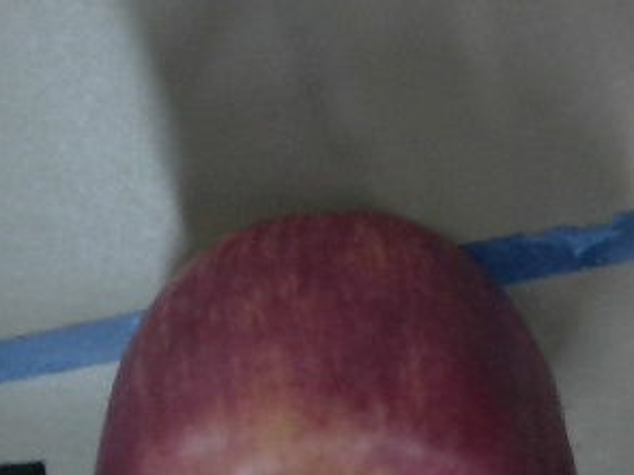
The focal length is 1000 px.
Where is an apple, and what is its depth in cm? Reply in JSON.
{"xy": [334, 454], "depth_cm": 12.0}
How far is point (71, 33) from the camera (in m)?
0.16
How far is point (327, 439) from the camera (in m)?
0.12
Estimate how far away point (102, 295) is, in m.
0.18
